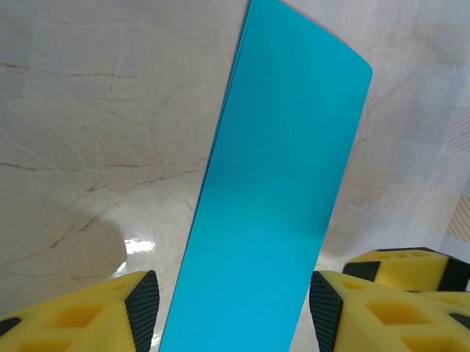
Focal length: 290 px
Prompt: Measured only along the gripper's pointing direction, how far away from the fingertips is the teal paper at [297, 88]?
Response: Something like 6.6 cm.

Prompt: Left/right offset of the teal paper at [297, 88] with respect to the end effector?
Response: About 3.0 cm right, I think.

